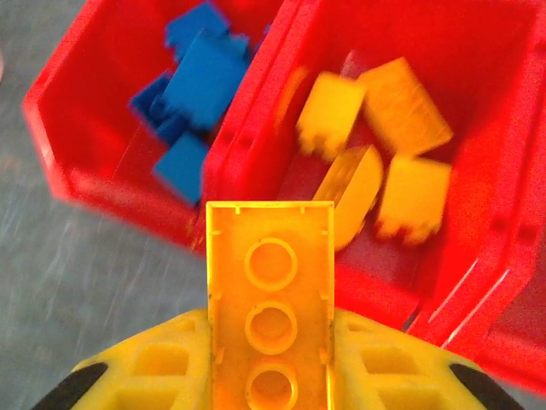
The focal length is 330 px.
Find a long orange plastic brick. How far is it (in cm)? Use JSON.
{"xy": [270, 258], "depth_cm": 8.2}
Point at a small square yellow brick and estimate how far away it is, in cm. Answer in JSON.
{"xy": [327, 120], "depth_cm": 20.1}
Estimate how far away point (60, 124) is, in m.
0.192
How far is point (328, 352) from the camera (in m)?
0.068
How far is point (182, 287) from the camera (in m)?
0.219
